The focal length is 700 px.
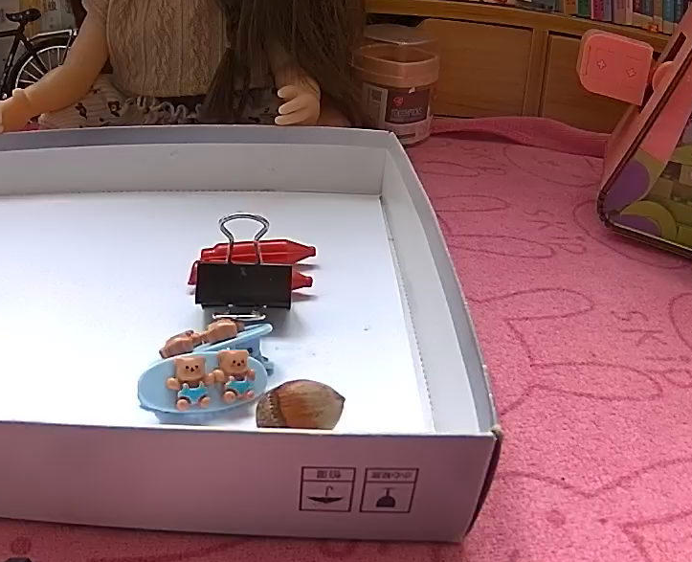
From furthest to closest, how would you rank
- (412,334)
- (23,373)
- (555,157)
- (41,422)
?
(555,157)
(412,334)
(23,373)
(41,422)

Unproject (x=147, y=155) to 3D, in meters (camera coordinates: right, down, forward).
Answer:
(-0.097, -0.065, 0.345)

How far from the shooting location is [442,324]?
21.6 cm

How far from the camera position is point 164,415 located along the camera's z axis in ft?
0.664

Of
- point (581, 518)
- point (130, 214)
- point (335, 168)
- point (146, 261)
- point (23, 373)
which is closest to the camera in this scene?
point (581, 518)

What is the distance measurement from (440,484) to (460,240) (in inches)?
7.29

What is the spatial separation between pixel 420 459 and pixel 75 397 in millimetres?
113

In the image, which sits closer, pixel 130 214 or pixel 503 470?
pixel 503 470

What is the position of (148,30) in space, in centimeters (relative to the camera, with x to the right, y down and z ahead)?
(-10.8, -14.7, 38.2)

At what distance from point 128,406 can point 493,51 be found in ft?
1.245

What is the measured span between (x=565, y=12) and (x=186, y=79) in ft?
0.931

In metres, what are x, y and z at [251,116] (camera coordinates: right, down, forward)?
(-0.050, -0.092, 0.385)

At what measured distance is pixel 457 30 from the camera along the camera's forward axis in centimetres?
47.0

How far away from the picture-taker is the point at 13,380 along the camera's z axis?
0.692ft

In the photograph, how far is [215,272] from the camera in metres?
0.244

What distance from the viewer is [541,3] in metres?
0.475

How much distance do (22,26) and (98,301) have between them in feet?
0.998

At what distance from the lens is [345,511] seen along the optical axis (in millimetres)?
159

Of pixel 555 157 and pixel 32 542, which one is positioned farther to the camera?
pixel 555 157

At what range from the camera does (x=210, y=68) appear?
1.270ft

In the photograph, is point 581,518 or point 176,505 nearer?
point 176,505

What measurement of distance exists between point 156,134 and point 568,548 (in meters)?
0.271

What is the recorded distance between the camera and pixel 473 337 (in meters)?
0.189
